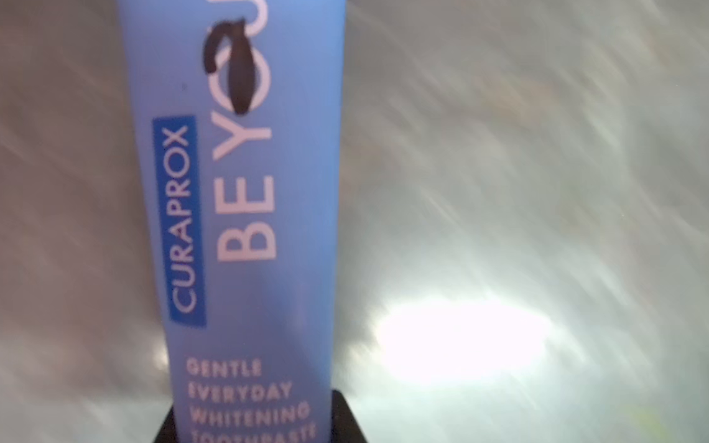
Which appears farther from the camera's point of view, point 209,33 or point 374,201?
point 374,201

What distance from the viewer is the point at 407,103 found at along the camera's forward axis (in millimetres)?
90

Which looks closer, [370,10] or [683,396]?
[370,10]

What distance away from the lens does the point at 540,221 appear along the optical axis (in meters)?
0.104

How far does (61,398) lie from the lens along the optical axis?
95mm

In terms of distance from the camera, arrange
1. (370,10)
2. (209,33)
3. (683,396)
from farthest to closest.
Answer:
(683,396) > (370,10) > (209,33)

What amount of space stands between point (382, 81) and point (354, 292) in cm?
4.5

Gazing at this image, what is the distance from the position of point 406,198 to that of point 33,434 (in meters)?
0.108

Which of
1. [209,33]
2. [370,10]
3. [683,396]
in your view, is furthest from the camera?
[683,396]

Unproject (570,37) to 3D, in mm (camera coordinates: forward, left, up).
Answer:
(92, -41, 35)

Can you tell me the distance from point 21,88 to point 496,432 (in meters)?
0.134

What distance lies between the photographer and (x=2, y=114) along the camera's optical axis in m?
0.072

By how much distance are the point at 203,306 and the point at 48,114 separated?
0.050 metres

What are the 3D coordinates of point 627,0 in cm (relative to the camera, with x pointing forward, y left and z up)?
(9.2, -5.1, 4.1)

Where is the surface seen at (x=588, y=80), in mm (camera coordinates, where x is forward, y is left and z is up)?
(96, -46, 27)

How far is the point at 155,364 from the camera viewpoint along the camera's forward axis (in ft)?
0.318

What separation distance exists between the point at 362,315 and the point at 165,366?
4.9cm

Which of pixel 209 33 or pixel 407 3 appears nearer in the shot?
pixel 209 33

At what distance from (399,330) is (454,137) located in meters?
0.043

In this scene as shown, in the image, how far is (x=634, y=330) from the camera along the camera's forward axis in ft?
0.383

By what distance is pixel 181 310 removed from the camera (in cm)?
7.3

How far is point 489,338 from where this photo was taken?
4.37 inches

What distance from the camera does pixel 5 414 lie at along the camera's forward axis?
3.68 inches
